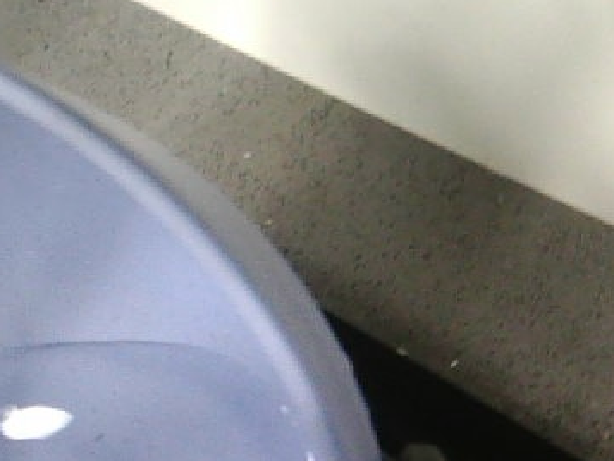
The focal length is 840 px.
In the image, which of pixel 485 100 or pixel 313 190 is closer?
pixel 485 100

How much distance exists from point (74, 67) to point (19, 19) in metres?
0.06

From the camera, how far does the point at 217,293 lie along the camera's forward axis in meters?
0.14

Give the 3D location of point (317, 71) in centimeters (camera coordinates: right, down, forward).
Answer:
(0.6, -8.4, 45.6)

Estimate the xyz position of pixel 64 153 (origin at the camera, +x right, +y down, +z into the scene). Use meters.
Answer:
(-0.035, -0.011, 0.130)

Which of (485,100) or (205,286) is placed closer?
(205,286)

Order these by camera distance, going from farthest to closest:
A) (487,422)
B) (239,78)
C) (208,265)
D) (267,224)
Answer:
(239,78) → (267,224) → (487,422) → (208,265)

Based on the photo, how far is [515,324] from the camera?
36.8 centimetres

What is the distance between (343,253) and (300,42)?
4.59 inches

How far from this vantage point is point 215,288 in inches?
5.33

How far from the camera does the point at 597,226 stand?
1.263ft

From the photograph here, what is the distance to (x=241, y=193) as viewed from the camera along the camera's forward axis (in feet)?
1.43

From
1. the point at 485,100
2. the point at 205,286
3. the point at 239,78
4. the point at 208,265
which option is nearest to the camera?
the point at 208,265

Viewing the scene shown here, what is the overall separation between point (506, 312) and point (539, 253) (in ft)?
0.11

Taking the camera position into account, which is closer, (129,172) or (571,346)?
(129,172)

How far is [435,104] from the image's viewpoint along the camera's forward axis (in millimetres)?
410

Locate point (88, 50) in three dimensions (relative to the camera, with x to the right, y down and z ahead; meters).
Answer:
(-0.125, -0.103, 0.512)

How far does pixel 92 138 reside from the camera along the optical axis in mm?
106

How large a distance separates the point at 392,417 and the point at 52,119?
0.887 feet

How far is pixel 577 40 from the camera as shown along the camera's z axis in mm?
319

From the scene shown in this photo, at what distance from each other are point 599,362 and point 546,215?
0.257ft

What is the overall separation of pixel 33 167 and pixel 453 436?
0.818 feet

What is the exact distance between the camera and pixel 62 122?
0.348 ft
